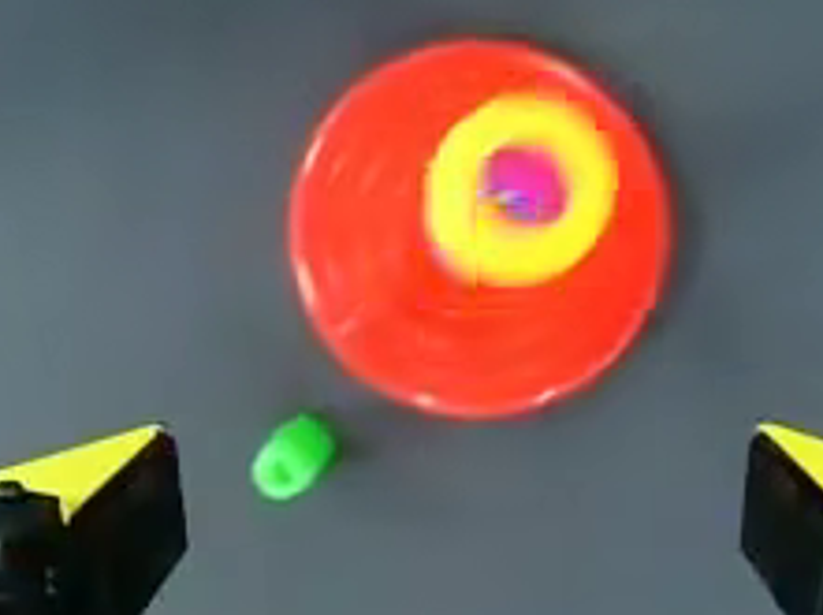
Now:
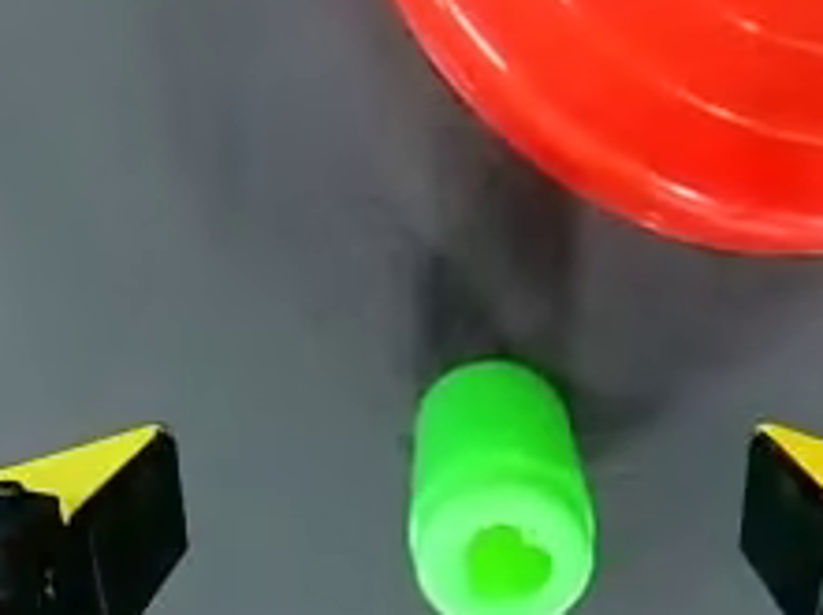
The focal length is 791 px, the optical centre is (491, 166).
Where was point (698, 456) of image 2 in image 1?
[392, 480]
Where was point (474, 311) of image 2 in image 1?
[317, 402]
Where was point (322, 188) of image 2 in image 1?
[271, 344]
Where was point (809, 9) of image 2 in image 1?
[449, 330]
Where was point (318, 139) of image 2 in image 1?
[273, 326]
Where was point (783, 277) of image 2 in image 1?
[438, 420]
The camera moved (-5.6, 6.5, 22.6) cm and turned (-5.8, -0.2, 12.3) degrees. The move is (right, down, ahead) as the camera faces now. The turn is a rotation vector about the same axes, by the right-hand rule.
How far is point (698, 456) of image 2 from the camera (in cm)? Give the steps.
Same point in image 1: (392, 480)
Lens distortion: too large to triangulate
Depth by eye ≈ 14.0 cm
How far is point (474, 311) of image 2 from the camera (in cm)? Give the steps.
Same point in image 1: (317, 402)
Lens distortion: too large to triangulate
Depth by eye ≈ 14.0 cm
